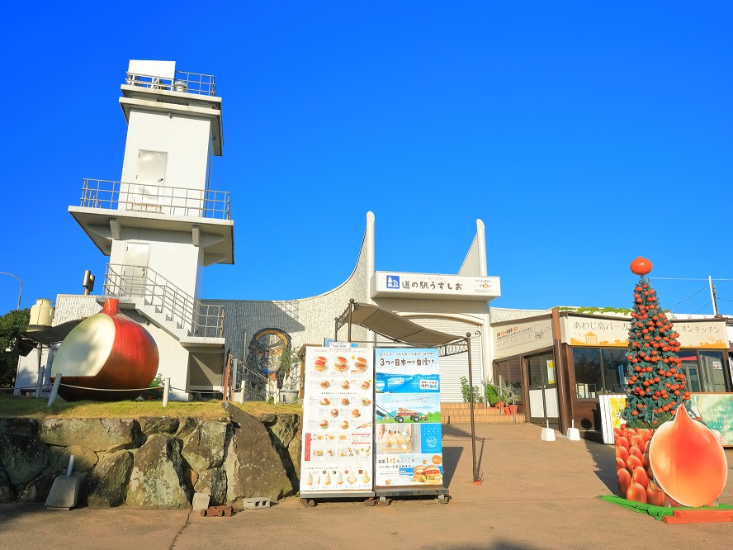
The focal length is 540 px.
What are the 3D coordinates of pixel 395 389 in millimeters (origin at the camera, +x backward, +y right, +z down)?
(-9224, 508, 1971)

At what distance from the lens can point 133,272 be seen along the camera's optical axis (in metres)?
18.2

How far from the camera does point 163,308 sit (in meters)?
17.2

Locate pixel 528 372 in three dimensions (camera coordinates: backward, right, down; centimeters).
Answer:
(-1971, 601, 360)

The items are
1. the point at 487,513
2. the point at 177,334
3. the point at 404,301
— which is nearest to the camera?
the point at 487,513

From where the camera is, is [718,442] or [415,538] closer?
[415,538]

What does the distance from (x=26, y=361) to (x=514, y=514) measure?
56.8ft

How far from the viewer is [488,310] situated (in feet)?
76.8

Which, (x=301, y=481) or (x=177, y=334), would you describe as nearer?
(x=301, y=481)

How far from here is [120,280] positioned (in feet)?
58.8

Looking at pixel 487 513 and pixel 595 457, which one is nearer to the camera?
pixel 487 513

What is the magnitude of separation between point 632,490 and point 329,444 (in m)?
5.01

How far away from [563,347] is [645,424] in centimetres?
859

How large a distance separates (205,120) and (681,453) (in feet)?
61.9

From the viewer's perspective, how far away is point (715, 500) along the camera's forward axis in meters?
8.17

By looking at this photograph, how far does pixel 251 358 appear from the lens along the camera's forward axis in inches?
946

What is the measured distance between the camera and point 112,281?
17726 millimetres

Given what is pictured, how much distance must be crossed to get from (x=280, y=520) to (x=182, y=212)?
1385 centimetres

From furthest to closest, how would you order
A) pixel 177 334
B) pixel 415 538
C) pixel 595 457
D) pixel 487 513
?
1. pixel 177 334
2. pixel 595 457
3. pixel 487 513
4. pixel 415 538

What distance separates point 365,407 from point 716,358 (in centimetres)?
1479

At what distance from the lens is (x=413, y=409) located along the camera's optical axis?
9200 millimetres

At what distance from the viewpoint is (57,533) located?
668cm

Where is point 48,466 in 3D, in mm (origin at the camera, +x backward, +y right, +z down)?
(-8462, -4938, 2970)
